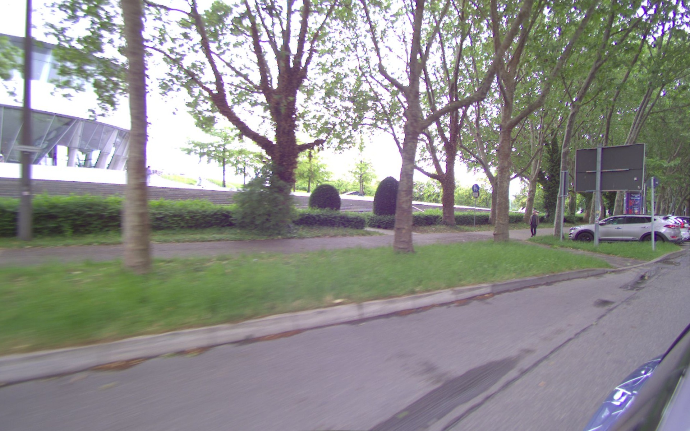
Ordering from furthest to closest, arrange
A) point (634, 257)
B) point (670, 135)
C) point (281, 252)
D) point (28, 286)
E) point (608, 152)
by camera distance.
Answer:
point (670, 135) → point (608, 152) → point (634, 257) → point (281, 252) → point (28, 286)

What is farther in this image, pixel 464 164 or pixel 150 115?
pixel 464 164

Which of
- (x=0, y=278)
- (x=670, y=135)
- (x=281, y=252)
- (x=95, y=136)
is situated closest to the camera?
(x=0, y=278)

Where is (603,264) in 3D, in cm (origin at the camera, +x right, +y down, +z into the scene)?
(706, 137, 956)

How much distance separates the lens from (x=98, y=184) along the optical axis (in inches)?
880

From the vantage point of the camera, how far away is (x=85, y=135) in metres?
61.8

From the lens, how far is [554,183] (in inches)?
1516

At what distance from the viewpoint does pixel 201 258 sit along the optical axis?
314 inches

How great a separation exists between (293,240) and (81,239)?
6694mm

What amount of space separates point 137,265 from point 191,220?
8.69 m

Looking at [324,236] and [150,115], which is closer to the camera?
[150,115]

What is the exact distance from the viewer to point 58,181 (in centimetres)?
2130

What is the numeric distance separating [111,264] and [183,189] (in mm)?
20418

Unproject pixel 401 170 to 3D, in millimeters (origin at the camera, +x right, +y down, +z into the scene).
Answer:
(1795, -1161, 10425)

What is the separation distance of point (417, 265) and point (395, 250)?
11.1 feet

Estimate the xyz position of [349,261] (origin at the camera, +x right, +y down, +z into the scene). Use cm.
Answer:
(20, 105, 780)

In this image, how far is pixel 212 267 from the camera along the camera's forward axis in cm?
684

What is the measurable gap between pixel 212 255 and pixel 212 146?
32394mm

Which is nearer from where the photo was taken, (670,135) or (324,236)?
(324,236)

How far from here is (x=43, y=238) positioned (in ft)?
35.1

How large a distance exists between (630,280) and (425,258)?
4609mm

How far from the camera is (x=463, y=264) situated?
7.52 m

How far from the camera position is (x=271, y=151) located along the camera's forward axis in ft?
50.9
